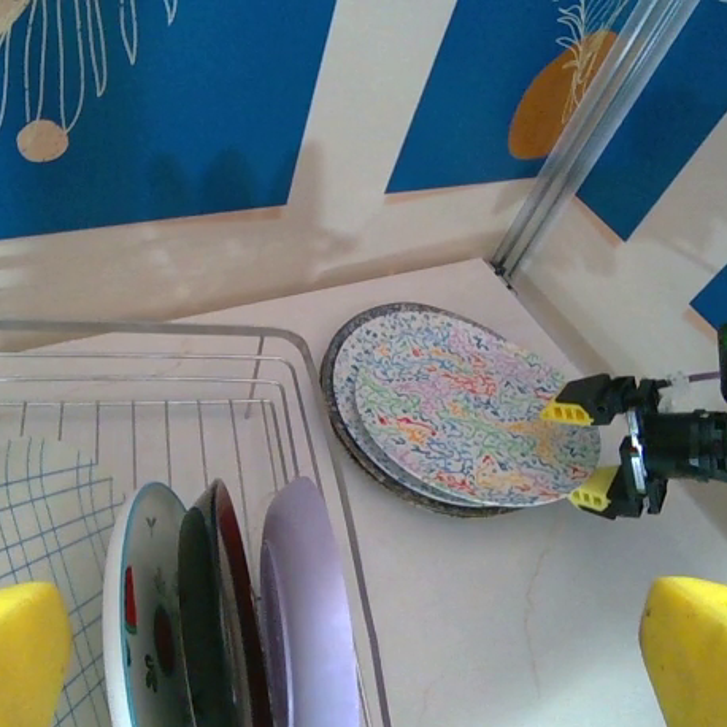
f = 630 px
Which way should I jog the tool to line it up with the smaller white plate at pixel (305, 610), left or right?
left
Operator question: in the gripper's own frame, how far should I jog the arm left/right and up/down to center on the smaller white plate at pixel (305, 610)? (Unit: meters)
left 0.023 m / down 0.174 m
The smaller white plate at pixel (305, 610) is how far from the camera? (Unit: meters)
0.321 m
